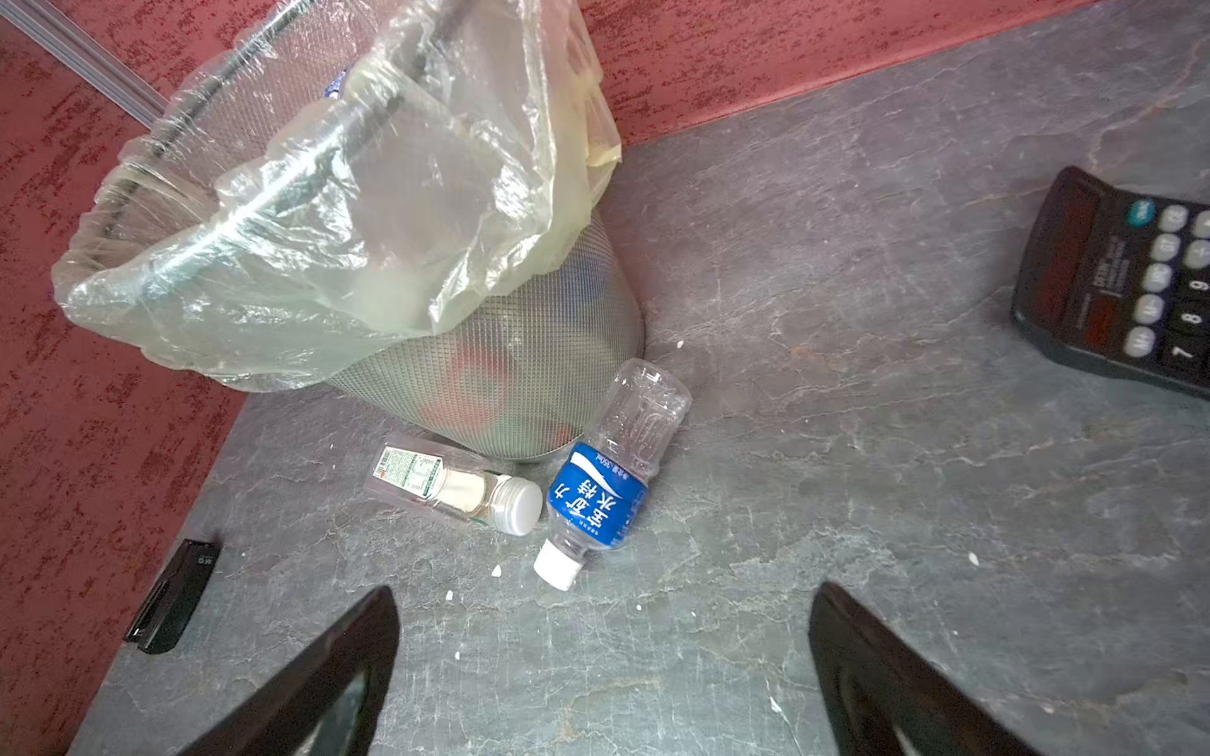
If you stuck a marker halfway between the small flat bottle near (x=450, y=484) and the small black block near (x=172, y=595), which side of the marker would the small flat bottle near (x=450, y=484) be on, left or right?
Right.
A box must be placed so both the small black block near (x=172, y=595) and the blue-labelled bottle near (x=599, y=484) are to its left in the image. Which one should it sit just beside, the small black block near (x=172, y=595) or the blue-labelled bottle near (x=599, y=484)?
The blue-labelled bottle.
Suppose we store range-from-camera for the small black block near (x=172, y=595) and the blue-labelled bottle near (x=599, y=484). Which gets the minimum of the two ranges, the blue-labelled bottle near (x=599, y=484) or the small black block near (x=172, y=595)?
The blue-labelled bottle.
